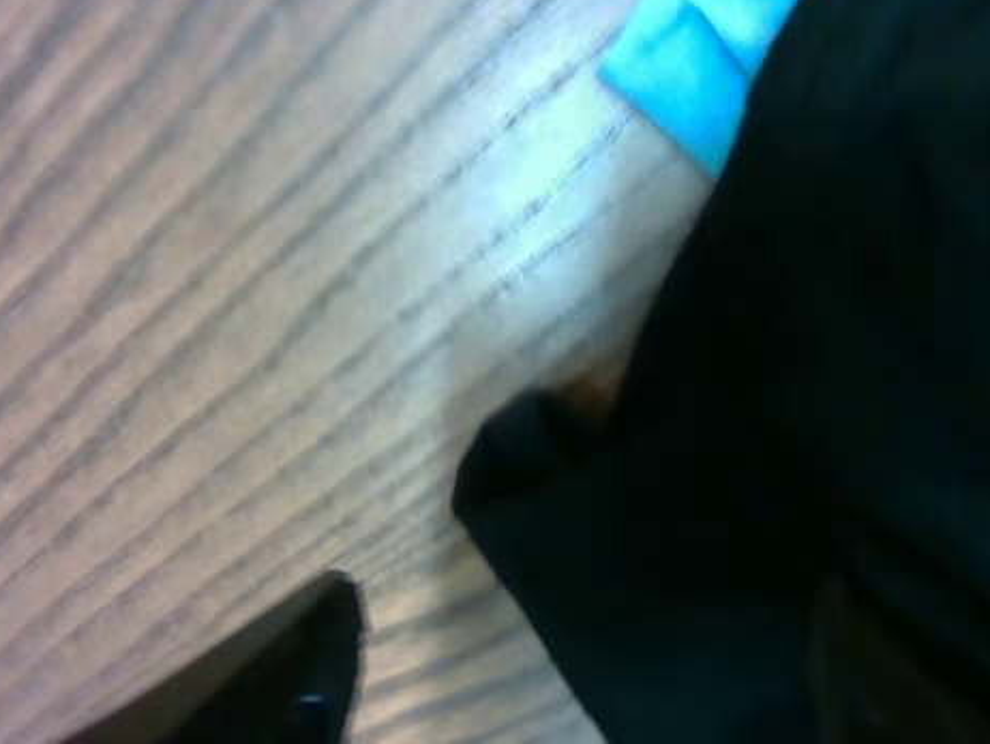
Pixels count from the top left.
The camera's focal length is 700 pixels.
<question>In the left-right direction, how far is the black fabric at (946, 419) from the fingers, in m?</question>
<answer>right by 0.051</answer>
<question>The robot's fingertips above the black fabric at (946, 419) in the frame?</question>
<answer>no</answer>
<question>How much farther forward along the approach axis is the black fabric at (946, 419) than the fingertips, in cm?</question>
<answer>1.4</answer>
